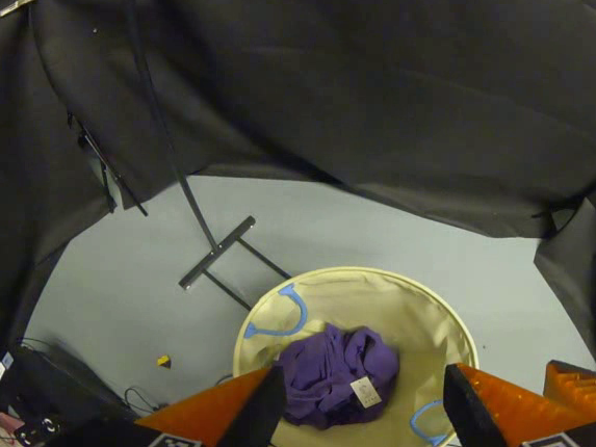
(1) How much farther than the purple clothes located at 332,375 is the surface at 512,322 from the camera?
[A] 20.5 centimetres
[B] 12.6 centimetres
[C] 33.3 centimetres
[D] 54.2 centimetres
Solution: A
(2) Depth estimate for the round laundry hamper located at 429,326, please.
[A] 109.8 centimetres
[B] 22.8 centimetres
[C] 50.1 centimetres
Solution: C
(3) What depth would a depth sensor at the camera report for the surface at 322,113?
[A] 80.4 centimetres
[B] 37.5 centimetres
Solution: A
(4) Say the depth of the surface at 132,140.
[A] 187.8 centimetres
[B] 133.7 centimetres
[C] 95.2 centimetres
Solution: C
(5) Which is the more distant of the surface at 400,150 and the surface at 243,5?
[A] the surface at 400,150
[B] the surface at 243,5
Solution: A
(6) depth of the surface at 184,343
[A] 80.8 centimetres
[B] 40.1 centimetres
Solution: A
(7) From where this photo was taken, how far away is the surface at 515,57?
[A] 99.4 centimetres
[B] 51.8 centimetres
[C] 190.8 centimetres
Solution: B
